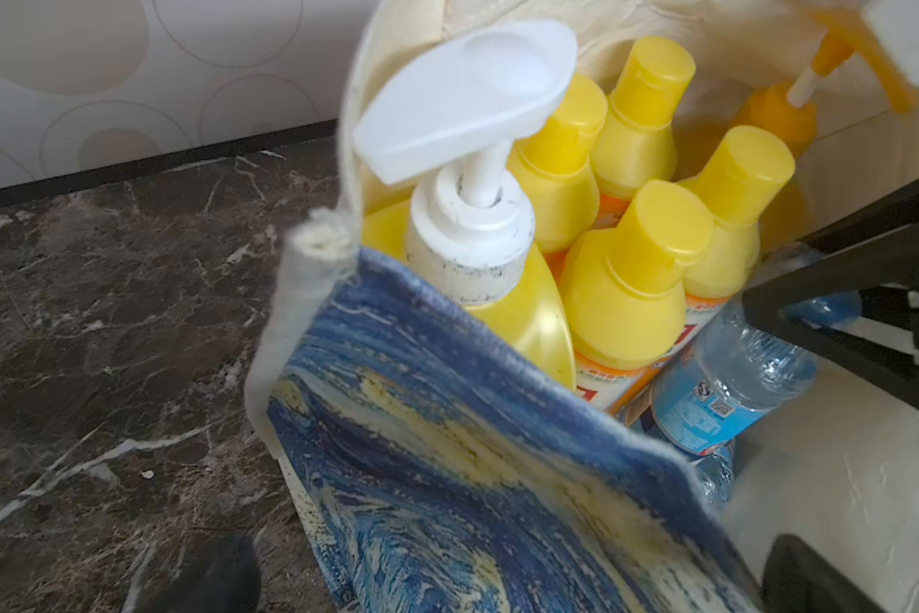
Q1. First claim: the big yellow bottle seen at <619, 284> is not nearer the camera than the white pump. Second claim: the white pump is not nearer the camera than the big yellow bottle seen at <619, 284>. Which is mistaken, the second claim or the first claim?
A1. the second claim

Q2. If sunlight bounced off a mirror at the big yellow bottle seen at <619, 284> and landed on the white pump, which way in the frame would the reflected light travel, left or right?
A2. left

Q3. If this scene were split into depth-ordered layers for compositing, would the layer for the white pump sit below the layer for the big yellow bottle seen at <619, 284>?
A3. no

Q4. If the white pump were pushed directly away from the big yellow bottle seen at <619, 284>, would it move to the left or right in the image?
A4. left

